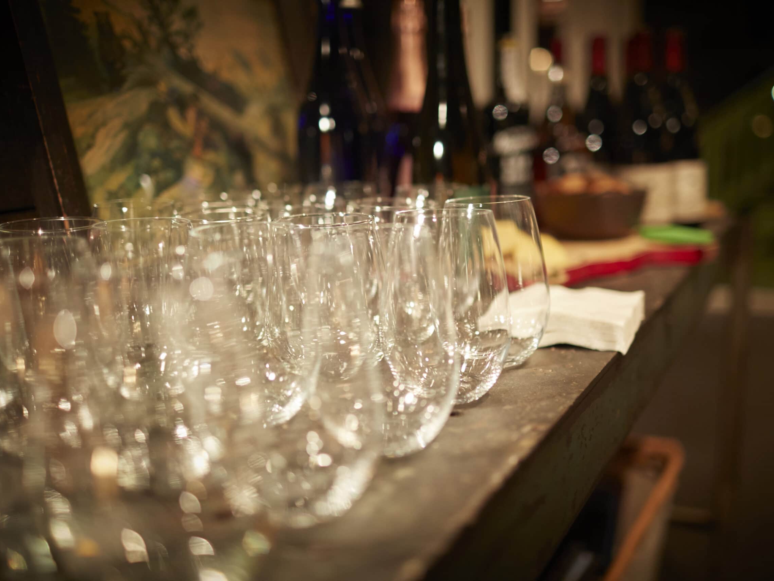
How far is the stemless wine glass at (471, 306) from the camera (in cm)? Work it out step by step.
Edge pixels: (413, 209), (478, 399)
Real size ≈ 16.5 cm
Size in pixels = √((478 − 413)² + (399 − 209)²) = 201 px
Focal length ≈ 640 px
Distance from the camera = focal length × real size ÷ size in pixels = 640 × 16.5 ÷ 201 = 52.5 cm
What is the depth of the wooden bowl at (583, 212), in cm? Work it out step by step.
Edge pixels: (536, 211), (640, 216)
Real size ≈ 21.4 cm
Size in pixels = √((640 − 536)² + (216 − 211)²) = 104 px
Distance from the camera = focal length × real size ÷ size in pixels = 640 × 21.4 ÷ 104 = 131.7 cm
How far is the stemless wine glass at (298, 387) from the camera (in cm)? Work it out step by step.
Edge pixels: (259, 221), (337, 516)
Real size ≈ 17.0 cm
Size in pixels = √((337 − 259)² + (516 − 221)²) = 305 px
Distance from the camera = focal length × real size ÷ size in pixels = 640 × 17.0 ÷ 305 = 35.7 cm
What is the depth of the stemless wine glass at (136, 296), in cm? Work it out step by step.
Edge pixels: (142, 217), (142, 395)
Real size ≈ 13.2 cm
Size in pixels = 395 − 217 = 178 px
Distance from the camera = focal length × real size ÷ size in pixels = 640 × 13.2 ÷ 178 = 47.5 cm
